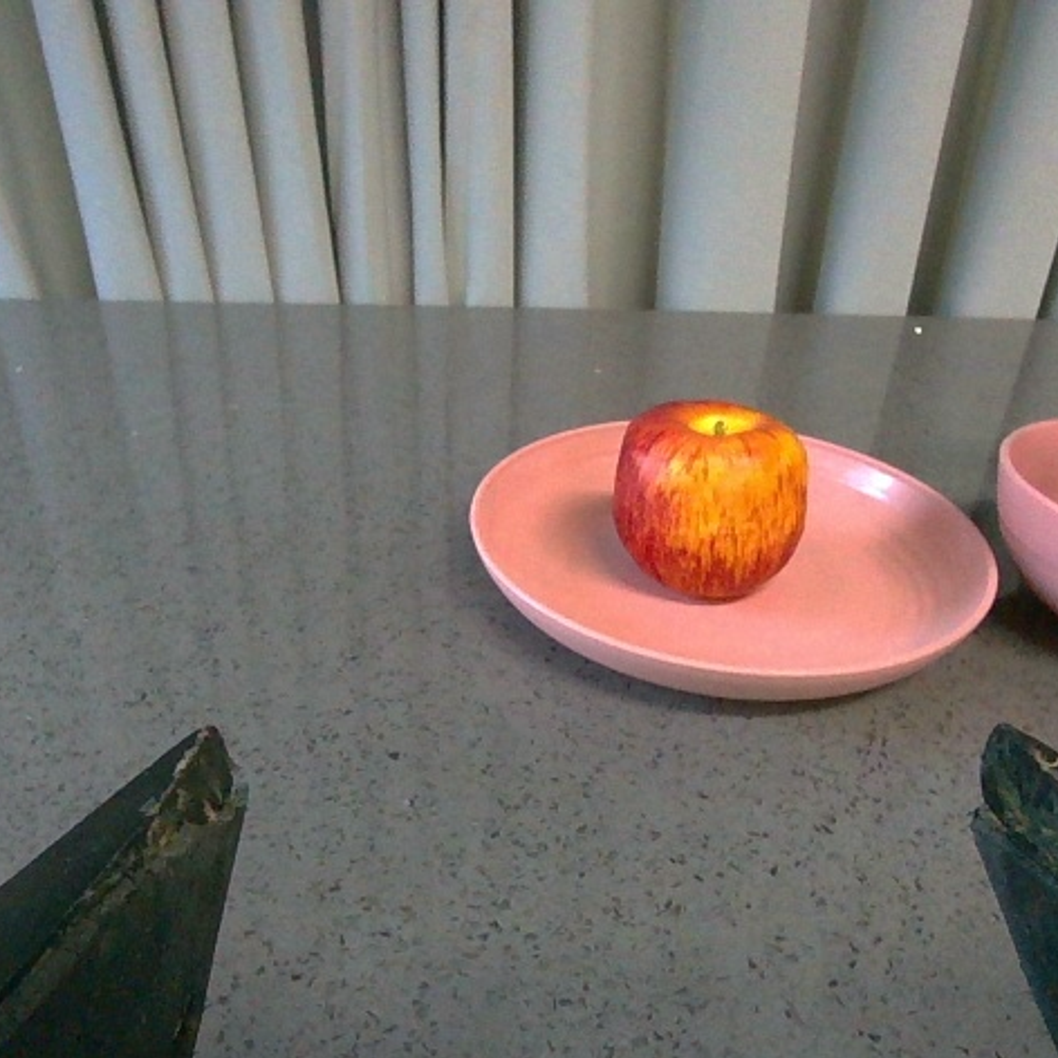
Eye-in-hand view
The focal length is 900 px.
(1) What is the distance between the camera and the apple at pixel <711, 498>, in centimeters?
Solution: The apple at pixel <711, 498> sits about 29.9 cm away.
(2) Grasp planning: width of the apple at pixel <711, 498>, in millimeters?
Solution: I'd say 68 mm.
